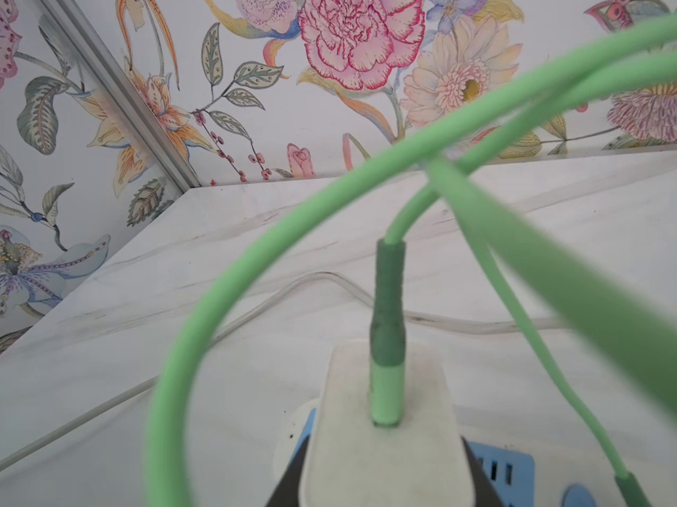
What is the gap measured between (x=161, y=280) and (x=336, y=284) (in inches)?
9.93

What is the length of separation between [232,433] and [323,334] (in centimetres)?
8.9

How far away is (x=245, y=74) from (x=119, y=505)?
0.454 m

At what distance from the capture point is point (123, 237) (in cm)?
64.8

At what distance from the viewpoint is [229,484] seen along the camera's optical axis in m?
0.234

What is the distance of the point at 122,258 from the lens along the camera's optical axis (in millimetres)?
563

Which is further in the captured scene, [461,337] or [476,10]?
[476,10]

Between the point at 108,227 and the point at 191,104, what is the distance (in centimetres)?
23.1

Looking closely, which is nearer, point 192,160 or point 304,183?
point 304,183

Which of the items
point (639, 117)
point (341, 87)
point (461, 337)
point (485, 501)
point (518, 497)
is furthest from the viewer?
point (341, 87)

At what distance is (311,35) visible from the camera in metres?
0.421

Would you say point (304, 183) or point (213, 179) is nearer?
point (304, 183)

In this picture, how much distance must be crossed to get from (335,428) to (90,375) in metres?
0.397

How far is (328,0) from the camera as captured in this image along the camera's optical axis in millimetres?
387

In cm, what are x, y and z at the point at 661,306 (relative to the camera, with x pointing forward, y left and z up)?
(19.2, -19.5, -3.0)

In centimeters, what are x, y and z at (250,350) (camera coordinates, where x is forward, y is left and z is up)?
(31.3, 7.2, -7.6)

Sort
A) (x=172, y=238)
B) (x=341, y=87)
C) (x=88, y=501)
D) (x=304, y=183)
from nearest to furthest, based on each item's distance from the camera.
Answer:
(x=88, y=501) < (x=341, y=87) < (x=304, y=183) < (x=172, y=238)

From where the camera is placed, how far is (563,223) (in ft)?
0.879

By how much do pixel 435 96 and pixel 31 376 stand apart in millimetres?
516

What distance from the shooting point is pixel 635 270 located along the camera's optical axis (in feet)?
0.705

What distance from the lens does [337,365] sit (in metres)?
0.088

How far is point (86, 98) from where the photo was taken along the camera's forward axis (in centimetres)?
60.1

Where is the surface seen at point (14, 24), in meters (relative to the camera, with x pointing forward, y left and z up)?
(0.534, 0.422, 0.281)
